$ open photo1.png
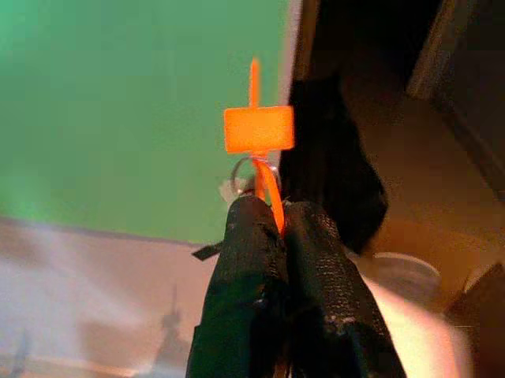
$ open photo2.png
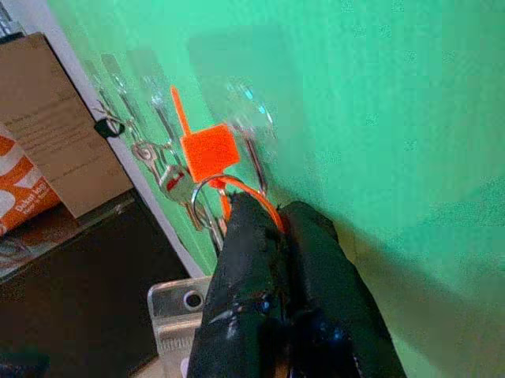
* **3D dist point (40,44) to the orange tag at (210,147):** 71.7 cm
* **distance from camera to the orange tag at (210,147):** 10.6 cm
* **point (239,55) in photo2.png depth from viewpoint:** 8.5 cm
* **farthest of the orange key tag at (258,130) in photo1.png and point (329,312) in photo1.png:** The orange key tag at (258,130) in photo1.png
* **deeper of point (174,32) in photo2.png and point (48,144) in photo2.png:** Point (48,144) in photo2.png
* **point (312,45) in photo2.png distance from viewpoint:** 6.4 cm
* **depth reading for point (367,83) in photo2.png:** 6.0 cm
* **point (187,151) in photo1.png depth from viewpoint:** 24.1 cm
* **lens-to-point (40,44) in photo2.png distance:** 63.2 cm
